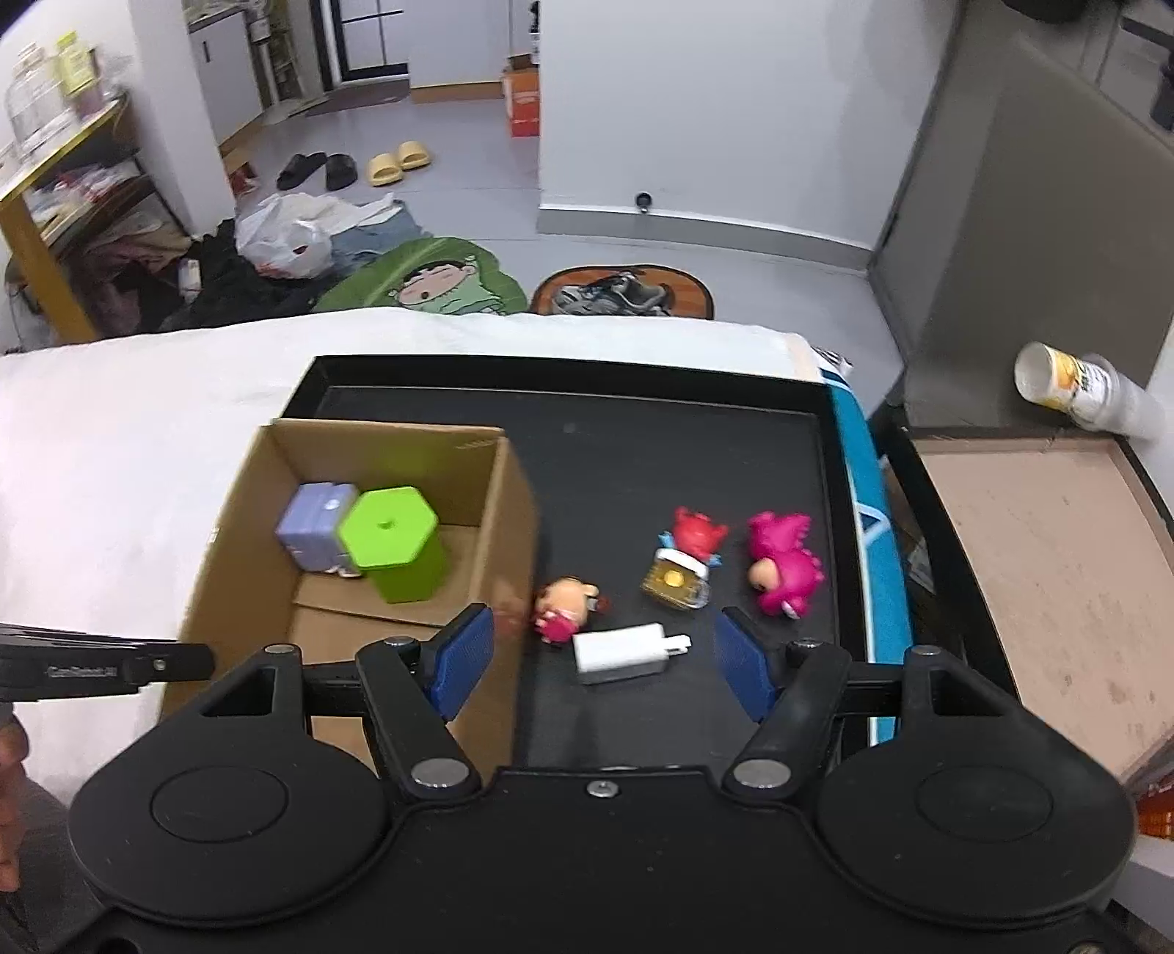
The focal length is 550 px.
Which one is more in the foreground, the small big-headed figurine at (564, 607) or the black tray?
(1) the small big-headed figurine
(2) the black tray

(1)

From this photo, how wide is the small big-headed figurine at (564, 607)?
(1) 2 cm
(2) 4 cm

(2)

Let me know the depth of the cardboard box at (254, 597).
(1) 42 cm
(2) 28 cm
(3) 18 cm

(2)

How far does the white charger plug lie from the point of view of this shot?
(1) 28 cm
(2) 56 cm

(1)

